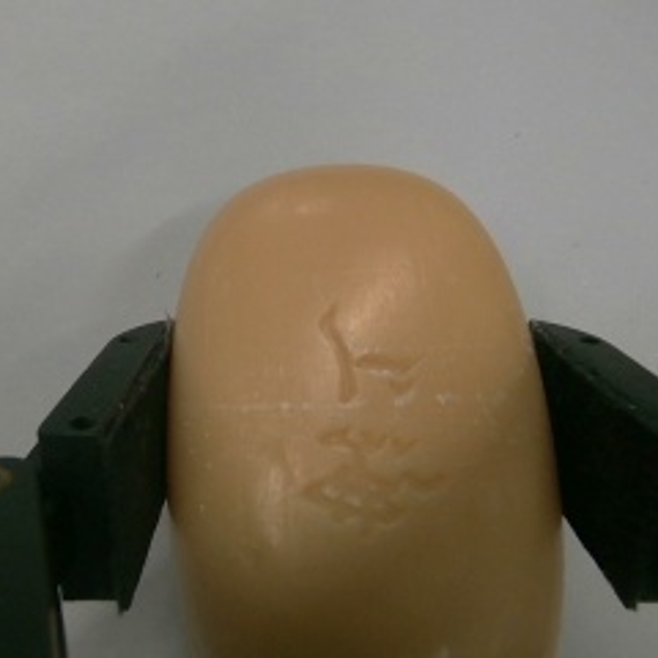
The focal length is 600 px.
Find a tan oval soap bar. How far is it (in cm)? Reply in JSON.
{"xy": [366, 489], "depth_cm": 7.4}
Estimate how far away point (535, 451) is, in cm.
8.3
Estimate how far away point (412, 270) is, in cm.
8.6
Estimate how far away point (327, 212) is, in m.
0.092
